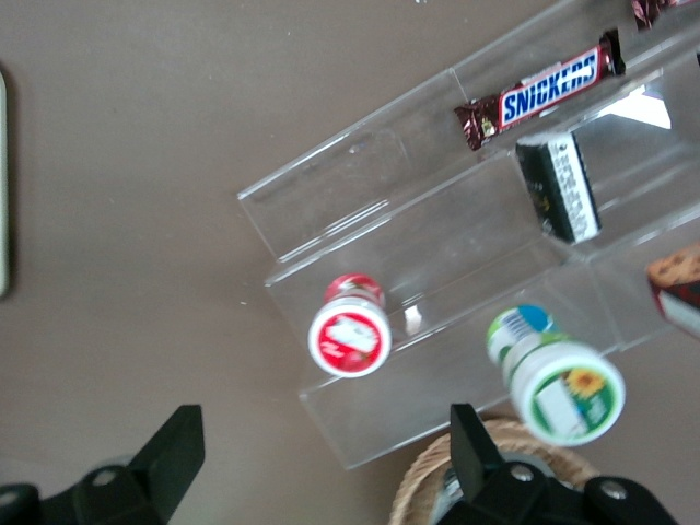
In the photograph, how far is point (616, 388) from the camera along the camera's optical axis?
0.22 m

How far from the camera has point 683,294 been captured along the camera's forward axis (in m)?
0.25

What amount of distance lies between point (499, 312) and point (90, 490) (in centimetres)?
26.6

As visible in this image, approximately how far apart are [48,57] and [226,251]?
0.25 meters

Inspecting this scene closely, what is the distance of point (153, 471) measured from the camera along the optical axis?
0.348 ft

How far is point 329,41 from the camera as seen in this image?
1.302 ft

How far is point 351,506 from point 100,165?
49.6cm

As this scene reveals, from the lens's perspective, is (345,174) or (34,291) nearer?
(345,174)

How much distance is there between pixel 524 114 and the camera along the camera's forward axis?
0.36 meters

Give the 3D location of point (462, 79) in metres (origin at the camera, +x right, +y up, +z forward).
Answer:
(0.102, 0.175, 0.400)

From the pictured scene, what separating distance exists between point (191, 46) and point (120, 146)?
12.4 centimetres

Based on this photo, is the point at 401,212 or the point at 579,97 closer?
the point at 401,212

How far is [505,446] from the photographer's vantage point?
431 millimetres

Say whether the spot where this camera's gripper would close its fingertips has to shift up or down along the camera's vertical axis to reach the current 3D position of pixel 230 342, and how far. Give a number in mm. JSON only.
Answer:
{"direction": "down", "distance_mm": 38}

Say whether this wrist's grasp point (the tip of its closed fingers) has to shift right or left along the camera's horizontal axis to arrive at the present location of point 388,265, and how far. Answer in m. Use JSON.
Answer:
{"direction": "right", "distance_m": 0.039}

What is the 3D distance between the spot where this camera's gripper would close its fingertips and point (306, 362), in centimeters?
33.6

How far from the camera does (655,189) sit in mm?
354

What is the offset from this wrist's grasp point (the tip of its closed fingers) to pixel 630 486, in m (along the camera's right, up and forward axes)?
(0.068, 0.006, -0.067)

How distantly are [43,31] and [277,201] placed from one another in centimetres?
27.5

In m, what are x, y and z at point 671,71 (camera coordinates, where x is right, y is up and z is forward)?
(0.293, 0.178, 0.387)

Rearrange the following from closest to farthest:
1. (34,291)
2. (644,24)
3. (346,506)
(644,24)
(34,291)
(346,506)

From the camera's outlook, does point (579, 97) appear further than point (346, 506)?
No

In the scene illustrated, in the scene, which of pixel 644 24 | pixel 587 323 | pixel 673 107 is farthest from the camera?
pixel 673 107

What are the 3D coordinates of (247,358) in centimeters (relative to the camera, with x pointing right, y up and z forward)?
(-12.3, -10.9, 48.4)

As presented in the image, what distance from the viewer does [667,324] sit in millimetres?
295

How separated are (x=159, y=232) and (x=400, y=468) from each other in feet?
1.29

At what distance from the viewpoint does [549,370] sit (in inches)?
8.72
